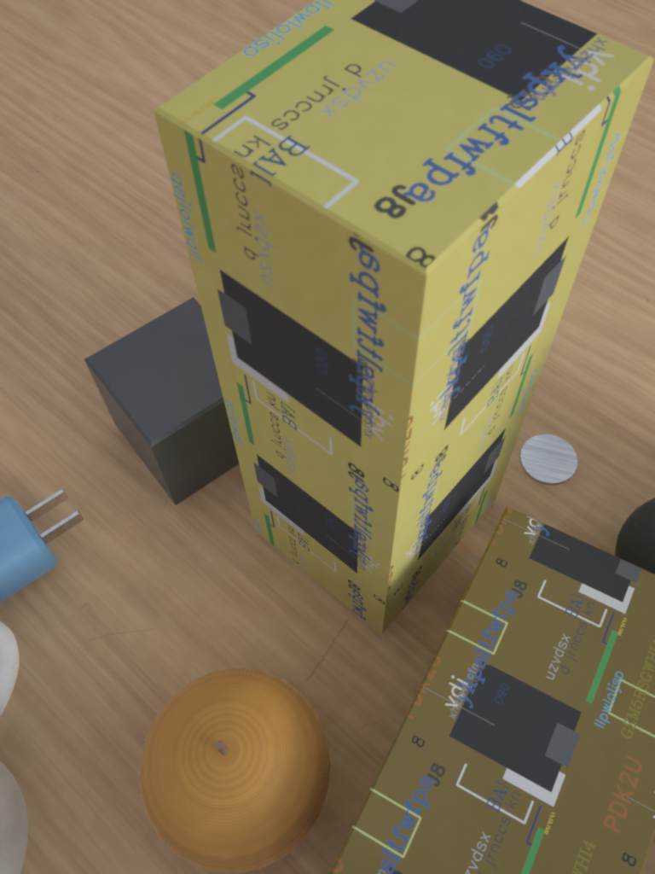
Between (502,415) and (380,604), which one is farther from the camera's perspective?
(380,604)

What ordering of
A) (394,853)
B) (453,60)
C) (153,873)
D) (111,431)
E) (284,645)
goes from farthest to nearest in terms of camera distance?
(111,431) → (284,645) → (153,873) → (394,853) → (453,60)

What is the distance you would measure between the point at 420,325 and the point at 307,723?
0.503 feet

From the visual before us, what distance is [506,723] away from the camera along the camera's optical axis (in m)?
0.23

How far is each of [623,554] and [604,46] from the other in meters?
0.18

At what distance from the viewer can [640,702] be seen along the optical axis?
23.1 centimetres

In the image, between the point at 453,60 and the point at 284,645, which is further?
the point at 284,645

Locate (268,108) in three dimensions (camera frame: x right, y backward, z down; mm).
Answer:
(-12, -155, -64)

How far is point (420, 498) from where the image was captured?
0.22m

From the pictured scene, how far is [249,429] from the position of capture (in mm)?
248

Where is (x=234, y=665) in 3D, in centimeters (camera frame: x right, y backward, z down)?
(-3.6, -30.2, 8.7)

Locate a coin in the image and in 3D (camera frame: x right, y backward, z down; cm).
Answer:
(548, 459), at (9.6, -34.2, 1.0)

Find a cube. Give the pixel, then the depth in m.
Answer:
(169,399), 0.303 m

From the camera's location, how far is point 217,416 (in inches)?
12.10

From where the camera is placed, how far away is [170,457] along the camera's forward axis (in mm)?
307

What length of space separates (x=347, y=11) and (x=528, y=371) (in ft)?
0.38

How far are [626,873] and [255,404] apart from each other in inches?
6.32

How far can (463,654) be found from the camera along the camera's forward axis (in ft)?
0.78

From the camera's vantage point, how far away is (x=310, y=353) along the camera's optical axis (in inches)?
7.18
